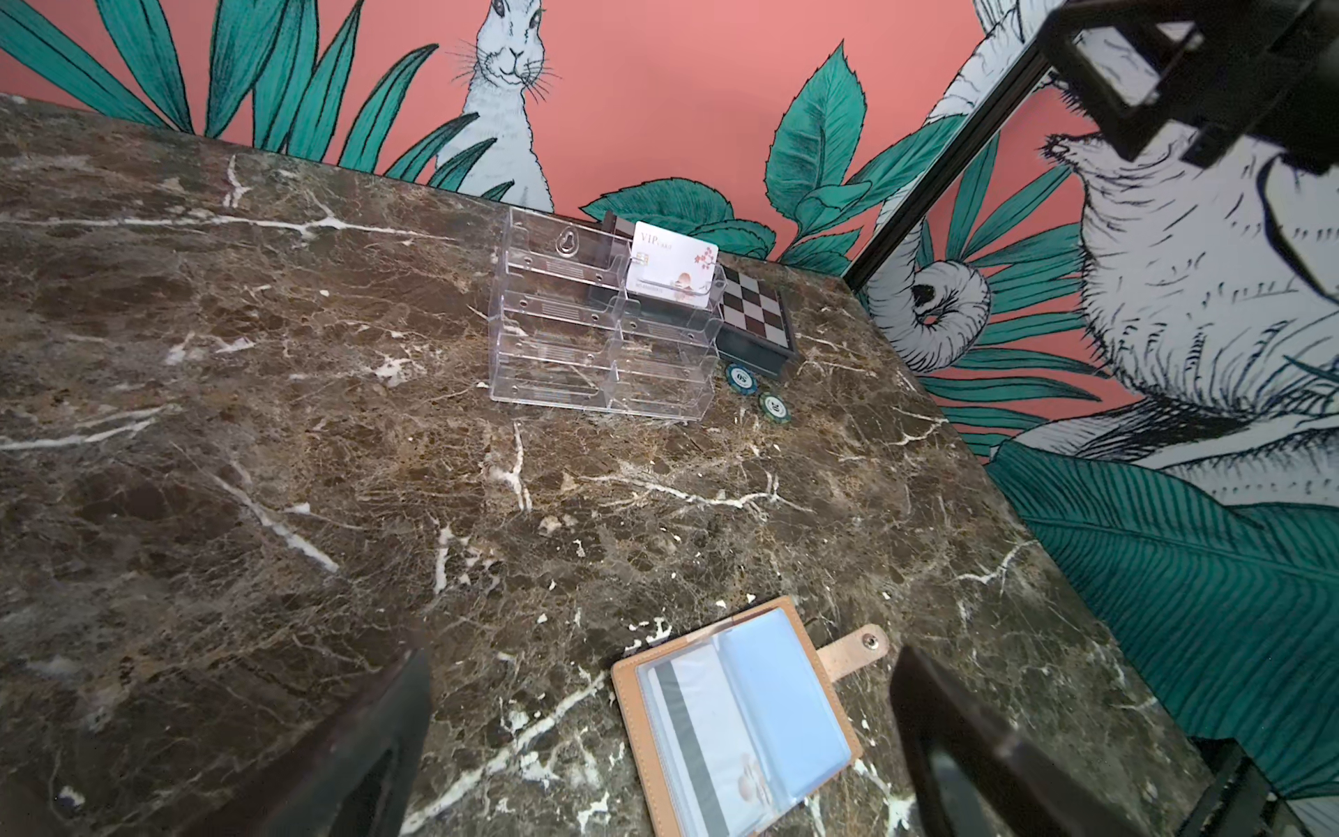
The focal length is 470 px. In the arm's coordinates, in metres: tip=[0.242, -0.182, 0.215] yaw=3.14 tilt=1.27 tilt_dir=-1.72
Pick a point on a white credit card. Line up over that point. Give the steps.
White credit card: at (671, 271)
Going straight down, the gripper lands at: (472, 806)
Gap right in the image ≈ 0.071 m
Gap up in the image ≈ 0.352 m
Image right, in the arm's axes = (cos(yaw), sin(yaw)) = (cos(3.14), sin(3.14)) = (-1.000, 0.002)
Image up, in the arm's axes = (-sin(yaw), cos(yaw)) = (-0.002, -1.000)
Move = gap right * image right + gap up * image up = 0.071 * (-1.000, 0.002) + 0.352 * (-0.002, -1.000) = (-0.072, -0.352) m
Target = tip + move = (0.242, -0.182) + (-0.072, -0.352) = (0.170, -0.534) m
Distance to move = sqrt((-0.072)^2 + (-0.352)^2) = 0.359 m
Already lined up (within 0.02 m)? 0.359 >= 0.02, so no
